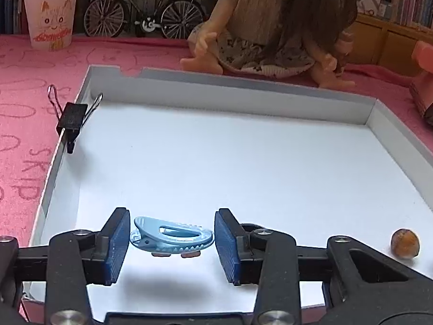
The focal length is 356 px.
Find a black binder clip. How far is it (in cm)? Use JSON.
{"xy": [73, 119], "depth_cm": 22.7}
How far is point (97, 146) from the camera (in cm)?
26.1
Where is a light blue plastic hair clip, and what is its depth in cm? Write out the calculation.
Pixel: (171, 237)
Edge pixels: (168, 256), (174, 221)
Size in the image = √((174 - 168)² + (256 - 221)²) = 36 px
Physical size ≈ 1.5 cm
Depth = focal length · physical size / size in the image = 356 · 1.5 / 36 = 14.8 cm
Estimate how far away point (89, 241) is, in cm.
10.1
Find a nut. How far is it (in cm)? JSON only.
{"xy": [404, 243], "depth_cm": 19.5}
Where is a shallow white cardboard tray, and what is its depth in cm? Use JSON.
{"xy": [225, 117], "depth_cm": 32.7}
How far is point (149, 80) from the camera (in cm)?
31.9
